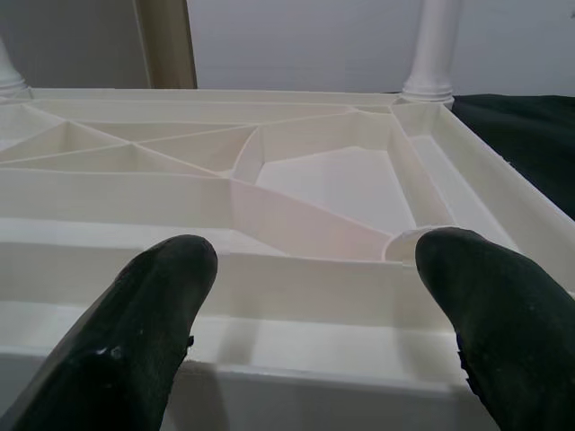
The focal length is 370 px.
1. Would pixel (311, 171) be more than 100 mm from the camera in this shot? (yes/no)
Yes.
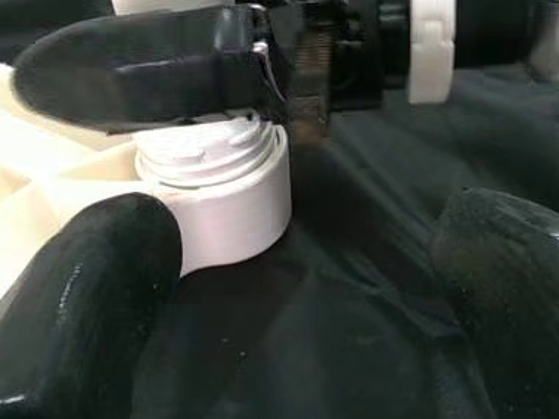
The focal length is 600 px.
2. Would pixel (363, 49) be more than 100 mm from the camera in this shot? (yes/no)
Yes.
